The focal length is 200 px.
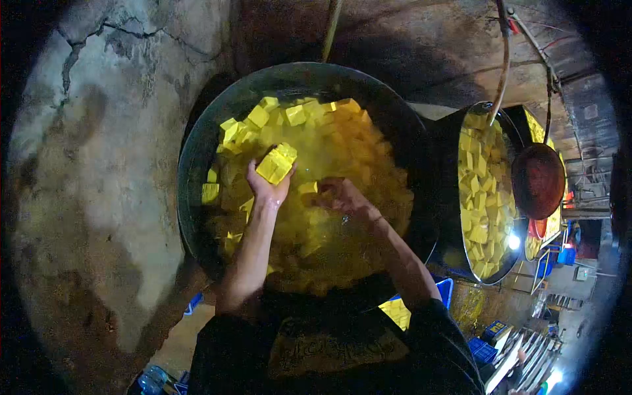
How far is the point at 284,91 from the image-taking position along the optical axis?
0.465 m

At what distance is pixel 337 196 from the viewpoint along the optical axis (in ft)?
1.394

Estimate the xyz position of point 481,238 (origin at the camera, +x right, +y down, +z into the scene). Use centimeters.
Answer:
(45.6, 10.8, 41.1)

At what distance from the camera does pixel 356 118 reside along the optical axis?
1.731 feet

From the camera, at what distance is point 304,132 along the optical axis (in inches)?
20.98

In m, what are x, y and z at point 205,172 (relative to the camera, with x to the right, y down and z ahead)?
(-0.266, -0.066, 0.438)

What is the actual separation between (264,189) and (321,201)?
0.403ft

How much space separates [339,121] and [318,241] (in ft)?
1.072

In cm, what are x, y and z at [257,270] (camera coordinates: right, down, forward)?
(-10.3, 12.5, 33.6)

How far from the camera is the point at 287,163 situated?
42.5cm

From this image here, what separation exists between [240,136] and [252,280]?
1.113 ft

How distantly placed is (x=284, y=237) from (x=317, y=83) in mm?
415

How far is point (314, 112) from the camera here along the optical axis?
518 millimetres

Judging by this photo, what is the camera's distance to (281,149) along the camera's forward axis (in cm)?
42.6

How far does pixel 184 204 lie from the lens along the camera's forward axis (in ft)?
1.140

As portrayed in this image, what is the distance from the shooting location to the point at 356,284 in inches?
19.00
